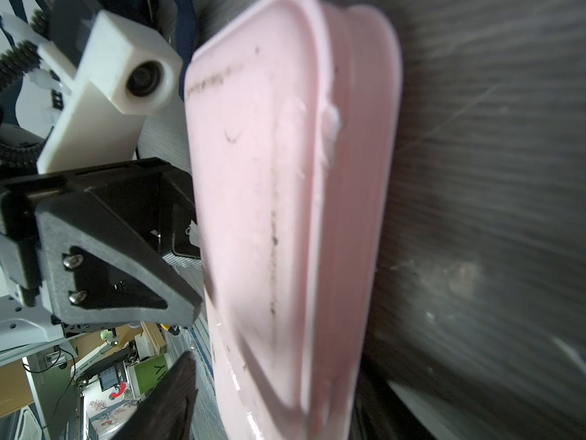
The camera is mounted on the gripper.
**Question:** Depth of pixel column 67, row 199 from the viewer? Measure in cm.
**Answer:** 10.5

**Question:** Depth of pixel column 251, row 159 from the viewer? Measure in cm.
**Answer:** 6.4

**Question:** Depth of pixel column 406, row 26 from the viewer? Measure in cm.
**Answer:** 5.6

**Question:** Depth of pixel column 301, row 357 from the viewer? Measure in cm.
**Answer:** 6.9

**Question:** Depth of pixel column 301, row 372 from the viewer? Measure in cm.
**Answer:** 7.1

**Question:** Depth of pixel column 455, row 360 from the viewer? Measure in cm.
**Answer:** 6.5

